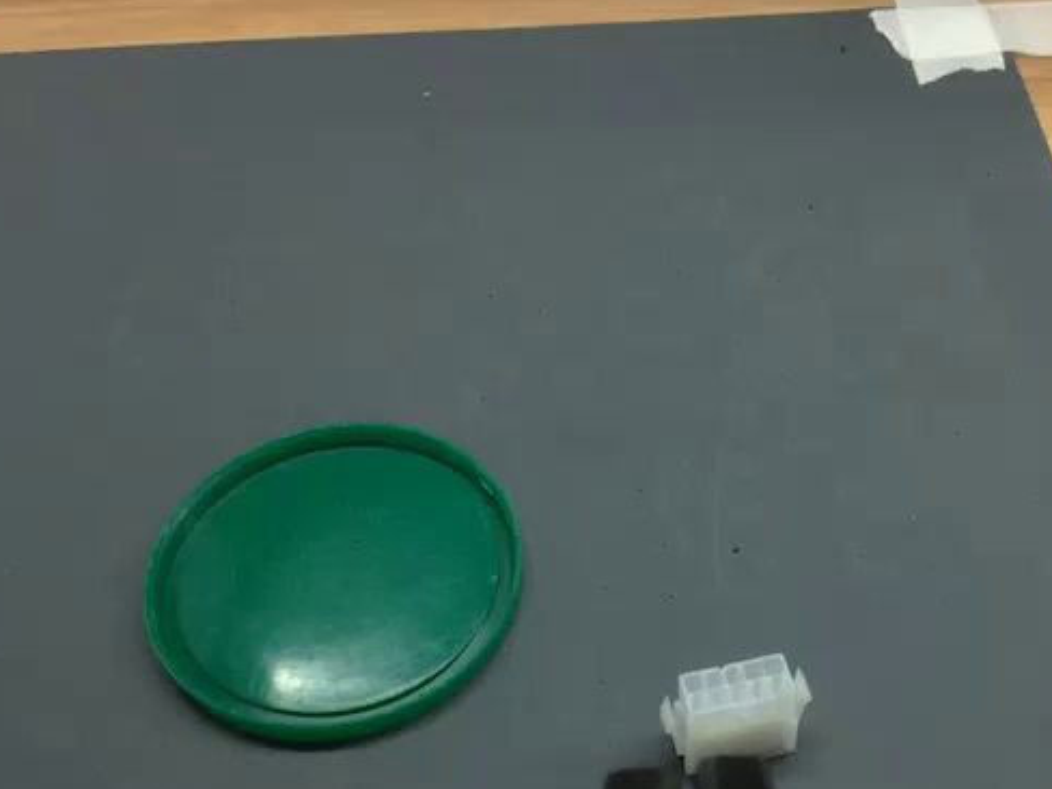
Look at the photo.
the green lid grasp width:
85 millimetres
